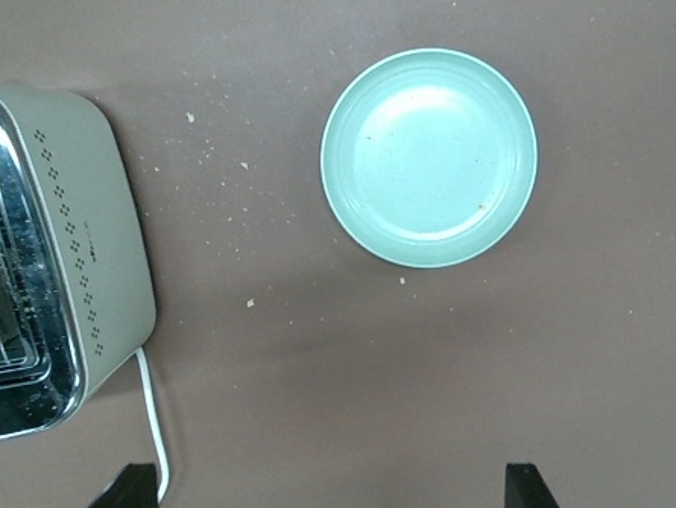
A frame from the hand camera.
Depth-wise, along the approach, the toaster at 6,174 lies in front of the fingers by 8.7 in.
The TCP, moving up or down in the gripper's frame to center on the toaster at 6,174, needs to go 3.7 in up.
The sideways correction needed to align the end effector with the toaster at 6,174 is 8.9 in left.
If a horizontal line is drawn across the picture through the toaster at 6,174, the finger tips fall below it.
